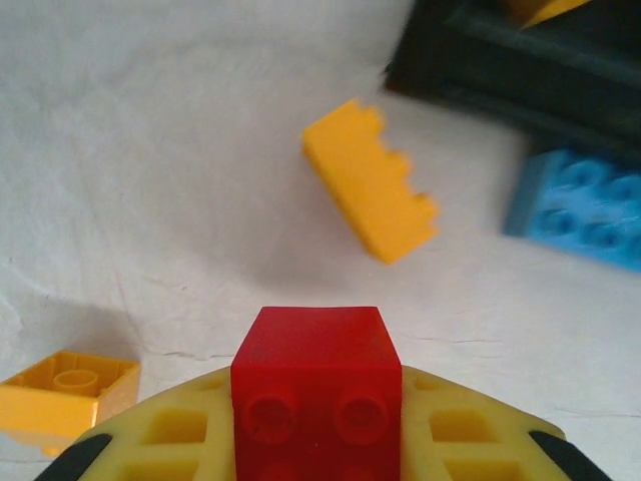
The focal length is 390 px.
The segment joining the surface at (331,418) and the surface at (545,294) has a length of 122 millimetres.
The segment joining the large blue studded plastic brick at (586,210) and the surface at (110,118) has a length of 171 millimetres.
The segment joining the surface at (451,244) and the surface at (370,269) has a length of 33 millimetres.
The segment joining the surface at (198,284) and the surface at (576,306) has a length of 148 millimetres.
The surface at (331,418) and the surface at (110,118) differ in depth, and the closer of them is the surface at (331,418).
